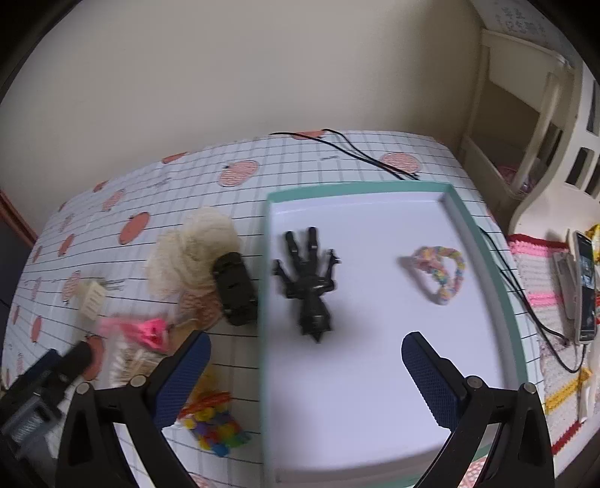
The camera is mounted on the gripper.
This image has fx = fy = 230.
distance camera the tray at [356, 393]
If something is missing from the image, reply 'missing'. 16.2cm
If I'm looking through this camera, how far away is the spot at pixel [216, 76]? 31.1cm
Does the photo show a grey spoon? no
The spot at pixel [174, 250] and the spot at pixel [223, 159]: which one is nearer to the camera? the spot at pixel [174, 250]
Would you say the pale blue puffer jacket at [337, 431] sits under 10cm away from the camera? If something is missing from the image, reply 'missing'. missing
